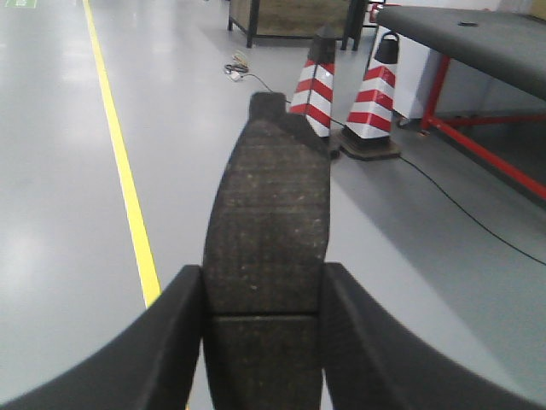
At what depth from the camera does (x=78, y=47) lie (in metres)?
3.492

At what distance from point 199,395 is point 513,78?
4.943 ft

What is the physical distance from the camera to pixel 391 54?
228.5 centimetres

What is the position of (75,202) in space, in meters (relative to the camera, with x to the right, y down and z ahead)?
(-0.787, 0.063, 1.788)

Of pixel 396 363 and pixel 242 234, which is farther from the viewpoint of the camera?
pixel 242 234

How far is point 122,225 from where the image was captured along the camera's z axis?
169.9 cm

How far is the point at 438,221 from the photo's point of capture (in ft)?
6.602

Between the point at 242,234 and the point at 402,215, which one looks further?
the point at 402,215

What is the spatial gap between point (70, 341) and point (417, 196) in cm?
170.5

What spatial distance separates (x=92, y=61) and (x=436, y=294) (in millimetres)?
2899

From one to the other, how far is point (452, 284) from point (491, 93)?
1.829 m

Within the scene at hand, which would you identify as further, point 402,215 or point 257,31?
point 257,31

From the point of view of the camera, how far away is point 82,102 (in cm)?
262.0

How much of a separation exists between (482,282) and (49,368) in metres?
1.556

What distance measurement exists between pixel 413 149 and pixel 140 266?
1854 millimetres

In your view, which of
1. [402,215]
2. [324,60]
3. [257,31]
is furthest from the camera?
[257,31]

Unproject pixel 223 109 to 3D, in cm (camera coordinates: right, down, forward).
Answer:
(-25.3, -51.3, 279.4)

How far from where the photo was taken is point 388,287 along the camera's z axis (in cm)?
159.6

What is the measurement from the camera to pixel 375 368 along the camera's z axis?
7.7cm

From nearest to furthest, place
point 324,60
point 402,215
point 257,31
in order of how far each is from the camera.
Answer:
point 402,215 < point 324,60 < point 257,31

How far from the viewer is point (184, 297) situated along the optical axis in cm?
10.5

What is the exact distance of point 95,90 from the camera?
9.150 feet

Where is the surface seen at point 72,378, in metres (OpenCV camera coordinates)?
(-0.033, 0.034, 0.074)
